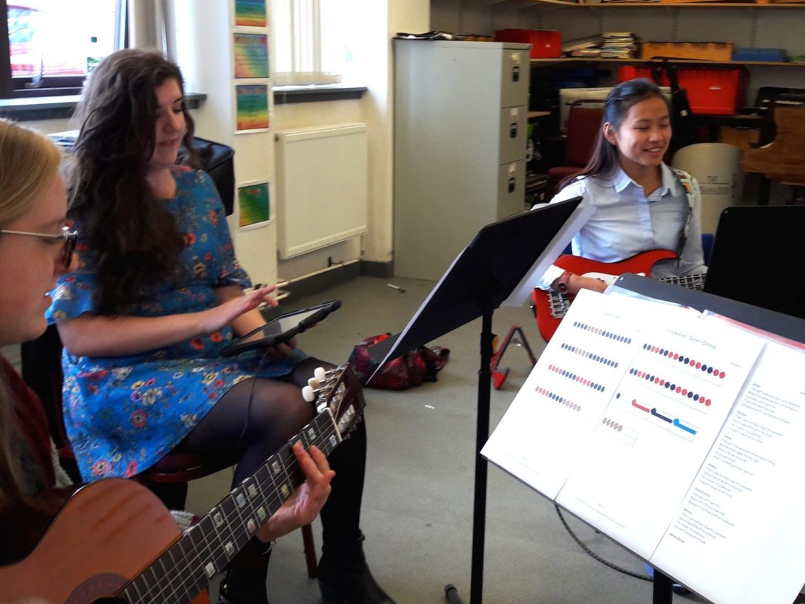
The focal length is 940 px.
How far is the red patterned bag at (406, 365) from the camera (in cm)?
355.3
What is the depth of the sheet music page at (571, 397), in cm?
137.8
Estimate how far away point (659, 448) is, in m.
1.22
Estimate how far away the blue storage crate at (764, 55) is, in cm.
626.2
